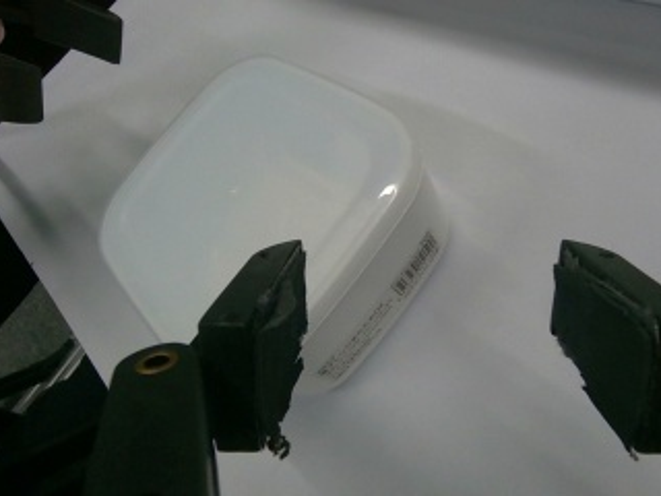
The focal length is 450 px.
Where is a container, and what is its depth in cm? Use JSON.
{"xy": [267, 207], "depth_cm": 16.4}
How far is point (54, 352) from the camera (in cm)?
121.4
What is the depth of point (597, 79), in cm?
20.6
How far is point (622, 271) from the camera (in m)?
0.083
